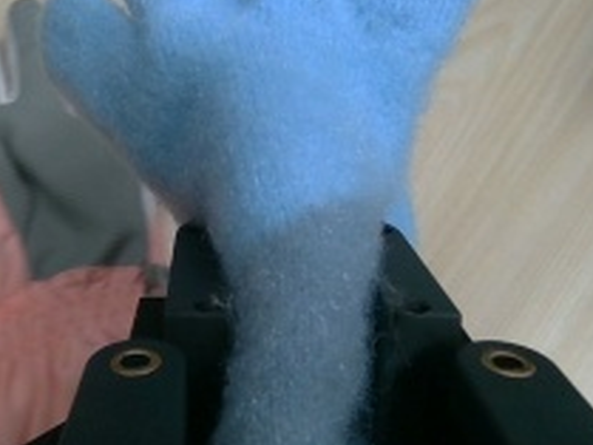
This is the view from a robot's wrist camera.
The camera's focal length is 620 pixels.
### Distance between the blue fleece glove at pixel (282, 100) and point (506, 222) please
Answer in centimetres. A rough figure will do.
21

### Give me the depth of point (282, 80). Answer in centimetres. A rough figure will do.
9

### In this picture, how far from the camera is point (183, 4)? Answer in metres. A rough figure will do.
0.10

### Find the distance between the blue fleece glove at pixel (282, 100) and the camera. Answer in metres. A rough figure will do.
0.09

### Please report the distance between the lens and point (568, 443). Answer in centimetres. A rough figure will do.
6

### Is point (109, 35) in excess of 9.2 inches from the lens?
no

